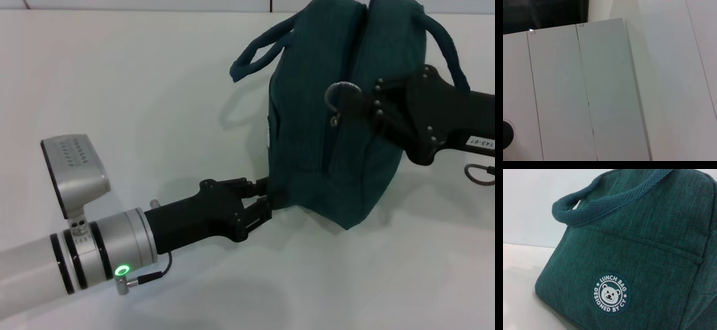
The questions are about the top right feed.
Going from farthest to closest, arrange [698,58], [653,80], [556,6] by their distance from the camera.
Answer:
[556,6], [653,80], [698,58]

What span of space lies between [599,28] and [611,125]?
2.215 feet

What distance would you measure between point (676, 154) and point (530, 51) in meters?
1.101

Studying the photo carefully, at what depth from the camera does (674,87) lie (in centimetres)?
82.6

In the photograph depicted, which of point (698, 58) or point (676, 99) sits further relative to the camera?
point (676, 99)

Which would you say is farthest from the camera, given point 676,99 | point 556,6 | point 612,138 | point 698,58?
point 556,6

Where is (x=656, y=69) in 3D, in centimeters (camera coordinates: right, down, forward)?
(21.5, -5.4, 97.6)

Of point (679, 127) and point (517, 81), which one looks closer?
point (679, 127)

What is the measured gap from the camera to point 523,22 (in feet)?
13.800

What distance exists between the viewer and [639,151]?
50.92 inches

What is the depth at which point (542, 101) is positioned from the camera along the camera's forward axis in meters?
1.334

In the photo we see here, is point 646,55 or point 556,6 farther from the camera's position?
point 556,6

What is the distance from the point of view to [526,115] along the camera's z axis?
1.317 meters

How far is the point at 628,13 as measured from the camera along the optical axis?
50.07 inches

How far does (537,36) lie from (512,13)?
3.159 meters

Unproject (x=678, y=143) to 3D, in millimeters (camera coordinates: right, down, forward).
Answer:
(285, 265, 877)

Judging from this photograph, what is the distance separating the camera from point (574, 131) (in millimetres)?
1303

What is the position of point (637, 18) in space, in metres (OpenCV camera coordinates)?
(0.140, -0.345, 1.123)

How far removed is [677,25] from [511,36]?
1.151 meters

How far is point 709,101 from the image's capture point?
0.618m

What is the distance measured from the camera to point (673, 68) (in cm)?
81.5

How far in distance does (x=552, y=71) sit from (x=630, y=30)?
584 mm

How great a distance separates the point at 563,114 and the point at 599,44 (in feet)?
1.743
